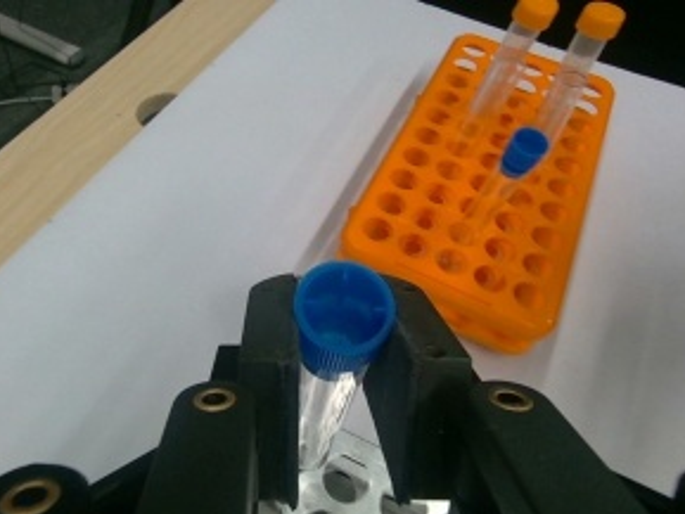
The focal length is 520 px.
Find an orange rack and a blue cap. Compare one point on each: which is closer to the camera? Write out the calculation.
Orange rack: pixel (491, 280), depth ≈ 28.8 cm
Blue cap: pixel (344, 304), depth ≈ 9.3 cm
Comparison: 9.3 < 28.8
Closer: blue cap
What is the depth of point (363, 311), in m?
0.092
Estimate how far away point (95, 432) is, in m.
0.273
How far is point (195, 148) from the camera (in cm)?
38.7
